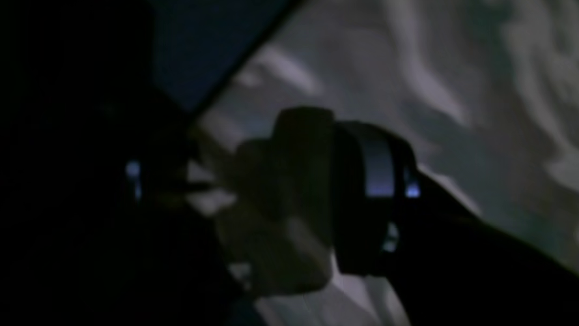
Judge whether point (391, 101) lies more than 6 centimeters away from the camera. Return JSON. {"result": true}
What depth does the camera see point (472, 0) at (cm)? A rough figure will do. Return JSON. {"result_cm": 13}
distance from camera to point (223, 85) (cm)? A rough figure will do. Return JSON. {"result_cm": 13}
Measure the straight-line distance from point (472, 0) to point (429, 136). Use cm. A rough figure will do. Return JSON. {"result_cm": 5}
